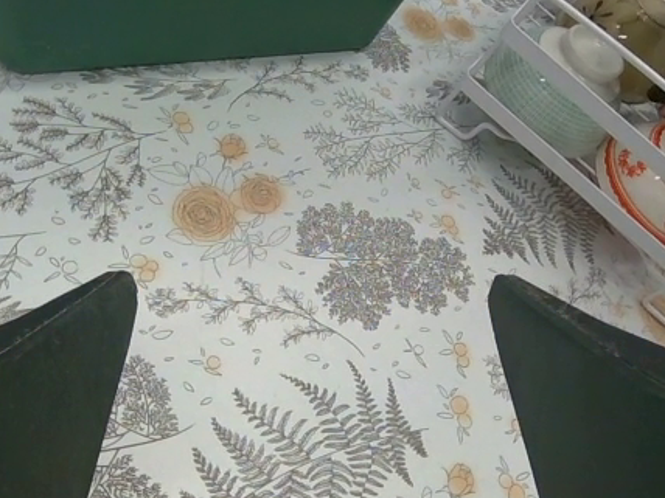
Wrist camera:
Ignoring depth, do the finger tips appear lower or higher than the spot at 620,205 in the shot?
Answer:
lower
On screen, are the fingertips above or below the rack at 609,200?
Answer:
below
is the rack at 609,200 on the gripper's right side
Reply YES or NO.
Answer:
YES
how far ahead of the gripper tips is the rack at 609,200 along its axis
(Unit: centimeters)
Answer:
21 centimeters
